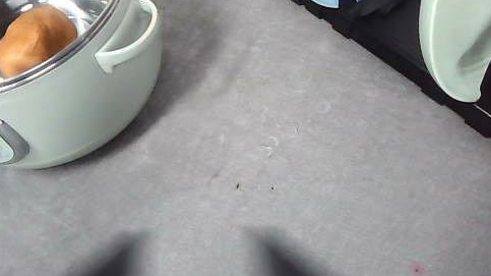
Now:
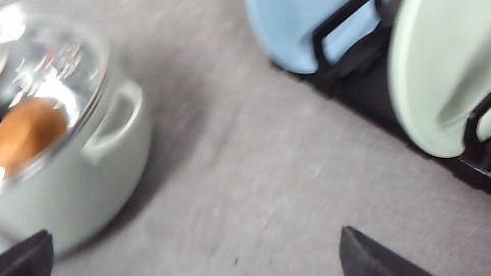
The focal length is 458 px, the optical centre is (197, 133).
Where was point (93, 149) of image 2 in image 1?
[107, 54]
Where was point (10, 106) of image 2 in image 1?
[18, 13]
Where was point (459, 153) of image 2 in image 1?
[476, 99]
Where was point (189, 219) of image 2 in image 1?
[194, 142]
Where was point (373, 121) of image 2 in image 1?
[390, 63]
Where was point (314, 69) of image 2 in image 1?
[337, 4]
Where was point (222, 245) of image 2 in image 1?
[225, 169]
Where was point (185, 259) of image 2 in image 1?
[187, 179]
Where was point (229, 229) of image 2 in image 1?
[233, 155]
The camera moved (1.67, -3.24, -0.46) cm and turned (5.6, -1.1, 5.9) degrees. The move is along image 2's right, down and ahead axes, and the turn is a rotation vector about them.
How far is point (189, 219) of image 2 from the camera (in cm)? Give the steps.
In image 1: (194, 142)
Lens distortion: small
Without the rotation = (194, 142) rotated by (-5.6, 1.1, -5.9) degrees = (206, 187)
Parallax in y = 187 - 219 = -32 px
Pixels from centre = 187 - 133 = 54 px
Depth = (focal length × move down - pixels from centre × move ahead) / parallax = (458 × (-3.24) - 54 × (-0.46)) / (-32) = (-1483.92 - (-24.84)) / (-32) = -1459.08 / (-32) = 45.6 cm
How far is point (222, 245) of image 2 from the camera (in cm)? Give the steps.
In image 1: (225, 169)
Lens distortion: small
Without the rotation = (225, 169) rotated by (-5.6, 1.1, -5.9) degrees = (240, 211)
Parallax in y = 211 - 245 = -34 px
Pixels from centre = 211 - 133 = 78 px
Depth = (focal length × move down - pixels from centre × move ahead) / parallax = (458 × (-3.24) - 78 × (-0.46)) / (-34) = (-1483.92 - (-35.88)) / (-34) = -1448.04 / (-34) = 42.6 cm
